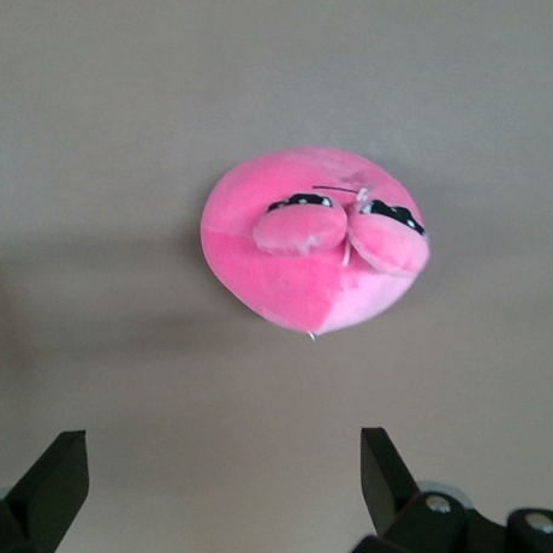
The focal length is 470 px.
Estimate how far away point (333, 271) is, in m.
0.327
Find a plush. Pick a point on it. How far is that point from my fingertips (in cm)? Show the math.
Where the fingertips would meet: pixel (224, 435), depth ≈ 16.4 cm
Plush: pixel (315, 237), depth ≈ 27.5 cm
Forward = object depth − fingertip depth = 27.5 − 16.4 = 11.1 cm
Right of the fingertips ≈ 4.6 cm
Down from the fingertips ≈ -7.7 cm
Straight-line distance = √(forward² + right² + down²) = √(11.1² + 4.6² + (-7.7)²) = 14.3 cm
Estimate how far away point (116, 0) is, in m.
0.433
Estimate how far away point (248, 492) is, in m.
0.518
